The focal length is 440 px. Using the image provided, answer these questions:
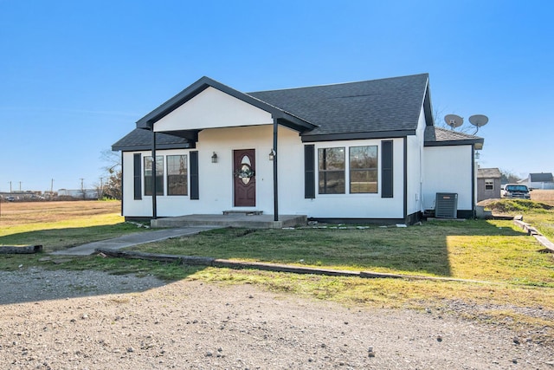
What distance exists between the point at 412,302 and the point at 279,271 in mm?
2157

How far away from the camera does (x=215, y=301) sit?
449 centimetres

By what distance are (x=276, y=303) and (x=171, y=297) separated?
3.80 feet

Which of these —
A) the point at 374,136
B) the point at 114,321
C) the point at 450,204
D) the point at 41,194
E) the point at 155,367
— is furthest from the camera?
the point at 41,194

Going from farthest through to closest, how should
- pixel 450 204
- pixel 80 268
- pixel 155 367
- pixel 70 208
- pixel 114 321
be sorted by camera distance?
1. pixel 70 208
2. pixel 450 204
3. pixel 80 268
4. pixel 114 321
5. pixel 155 367

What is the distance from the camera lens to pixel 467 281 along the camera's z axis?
5211 millimetres

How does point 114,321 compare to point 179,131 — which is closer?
point 114,321

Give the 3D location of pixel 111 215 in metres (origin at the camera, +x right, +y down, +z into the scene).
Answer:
(-7.19, 1.31, 18.95)

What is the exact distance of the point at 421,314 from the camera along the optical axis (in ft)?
12.9

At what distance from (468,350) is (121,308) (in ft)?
10.2

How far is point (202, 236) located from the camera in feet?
32.2

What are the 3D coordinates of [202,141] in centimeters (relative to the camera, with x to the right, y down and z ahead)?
(-246, -144, 1455)

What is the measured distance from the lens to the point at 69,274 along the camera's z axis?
6074 mm

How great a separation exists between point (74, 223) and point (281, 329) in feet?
42.9

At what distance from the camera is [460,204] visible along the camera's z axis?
1491 centimetres

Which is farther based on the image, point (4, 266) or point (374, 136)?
point (374, 136)

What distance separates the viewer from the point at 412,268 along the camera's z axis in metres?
6.12

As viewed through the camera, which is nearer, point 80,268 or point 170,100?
point 80,268

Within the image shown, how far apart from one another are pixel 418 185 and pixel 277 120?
224 inches

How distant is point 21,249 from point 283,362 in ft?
22.6

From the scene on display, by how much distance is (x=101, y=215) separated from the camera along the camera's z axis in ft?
63.6

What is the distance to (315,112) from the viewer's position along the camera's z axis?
14.5 metres

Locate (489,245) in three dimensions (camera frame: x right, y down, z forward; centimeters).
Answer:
(407, 116, 837)
